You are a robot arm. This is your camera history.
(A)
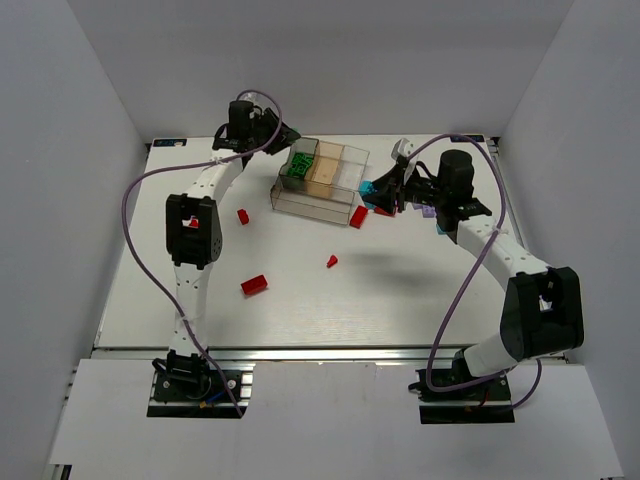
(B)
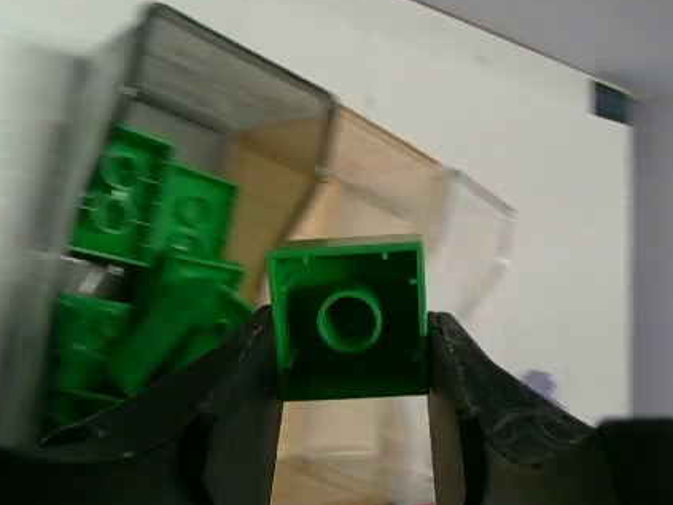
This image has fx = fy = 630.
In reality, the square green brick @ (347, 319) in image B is 32 millimetres wide.
